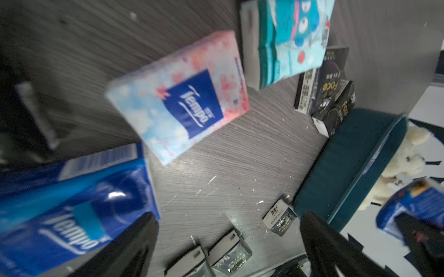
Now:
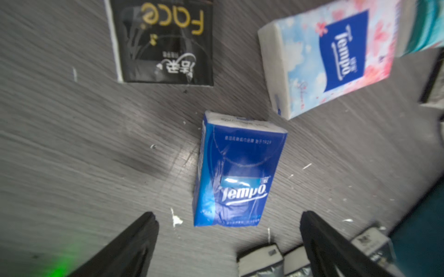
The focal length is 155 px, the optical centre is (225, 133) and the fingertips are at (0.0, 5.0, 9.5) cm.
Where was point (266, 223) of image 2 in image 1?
[187, 233]
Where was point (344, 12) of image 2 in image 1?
[183, 74]
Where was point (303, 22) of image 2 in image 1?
[140, 89]
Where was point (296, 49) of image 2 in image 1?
[140, 115]
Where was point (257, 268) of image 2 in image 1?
[183, 273]
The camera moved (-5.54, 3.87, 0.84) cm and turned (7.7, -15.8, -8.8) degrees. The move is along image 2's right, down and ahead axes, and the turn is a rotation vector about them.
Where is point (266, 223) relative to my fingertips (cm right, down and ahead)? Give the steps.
In image 1: (187, 233)
Lens distortion: small
Without the rotation = (187, 233) rotated by (-7.7, 15.8, 8.8) degrees = (212, 256)
Shift in x = 212 - 266 = -54 px
Pixels from centre = 212 - 225 = -13 px
Depth = (focal length * move right - pixels from centre * move ahead) / shift = (155 * (-5.54) - (-13) * 0.84) / (-54) = (-858.7 - (-10.92)) / (-54) = -847.78 / (-54) = 15.7 cm
Right of the camera ≈ 4.1 cm
Down from the camera ≈ 8.6 cm
Offset = (right, down, depth) - fingertips = (4.1, 8.6, 15.7) - (0.0, 5.0, 9.5) = (4.1, 3.6, 6.2) cm
Would the fingertips close on that exact spot? no
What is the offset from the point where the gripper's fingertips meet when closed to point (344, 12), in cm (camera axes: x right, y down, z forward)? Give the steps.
In image 1: (183, 74)
Lens distortion: small
Without the rotation = (183, 74) rotated by (-7.7, 15.8, 8.8) degrees = (235, 96)
Shift in x = 235 - 344 = -109 px
Pixels from centre = 235 - 225 = 10 px
Depth = (focal length * move right - pixels from centre * move ahead) / shift = (155 * (-5.54) - 10 * 0.84) / (-109) = (-858.7 - 8.4) / (-109) = -867.1 / (-109) = 8.0 cm
Right of the camera ≈ 6.1 cm
Down from the camera ≈ -5.8 cm
Offset = (right, down, depth) - fingertips = (6.1, -5.8, 8.0) - (0.0, 5.0, 9.5) = (6.1, -10.8, -1.5) cm
Would the fingertips close on that exact spot? no
